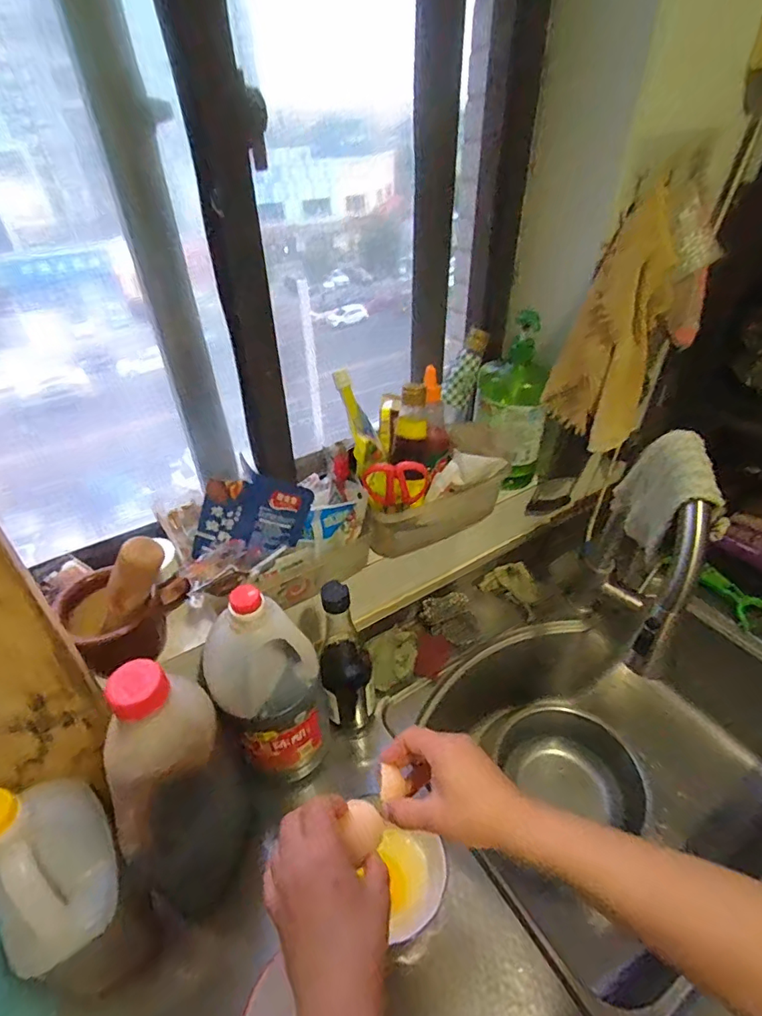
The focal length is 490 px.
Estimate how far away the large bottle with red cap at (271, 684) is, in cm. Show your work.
Edges: (223, 610), (319, 767)
Real size ≈ 20.5 cm
Apparent size = √((319 − 223)² + (767 − 610)²) = 184 px
Distance from the camera = focal length × real size / apparent size = 490 × 20.5 / 184 = 54.6 cm
